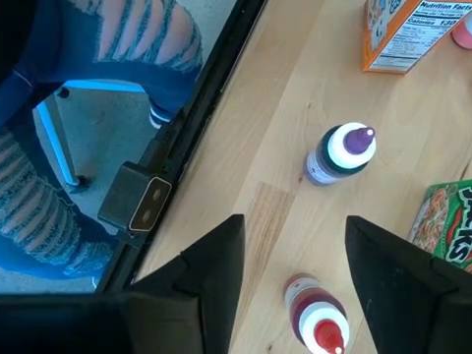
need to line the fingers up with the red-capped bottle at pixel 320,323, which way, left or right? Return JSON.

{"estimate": "right"}

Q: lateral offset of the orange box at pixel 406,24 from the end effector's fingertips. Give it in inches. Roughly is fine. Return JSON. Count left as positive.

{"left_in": -3}

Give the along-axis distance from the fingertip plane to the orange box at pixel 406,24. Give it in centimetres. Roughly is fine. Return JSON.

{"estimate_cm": 15}

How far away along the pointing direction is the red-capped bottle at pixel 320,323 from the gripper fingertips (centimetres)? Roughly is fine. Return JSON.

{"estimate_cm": 4}

